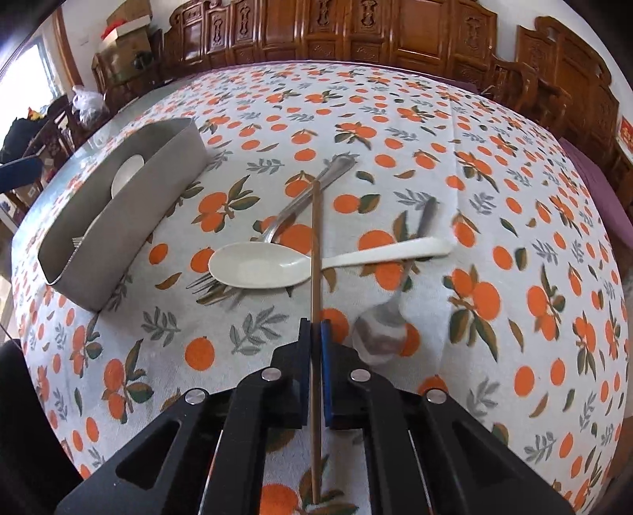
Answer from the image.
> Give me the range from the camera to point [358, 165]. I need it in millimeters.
Around 205 millimeters.
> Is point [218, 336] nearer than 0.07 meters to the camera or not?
nope
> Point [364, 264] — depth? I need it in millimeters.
Estimated at 153 millimeters.
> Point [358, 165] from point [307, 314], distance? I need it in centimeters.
That's roughly 14.3 centimeters.
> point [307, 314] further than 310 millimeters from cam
nope
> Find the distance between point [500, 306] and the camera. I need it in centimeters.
Estimated at 12.9 centimeters.
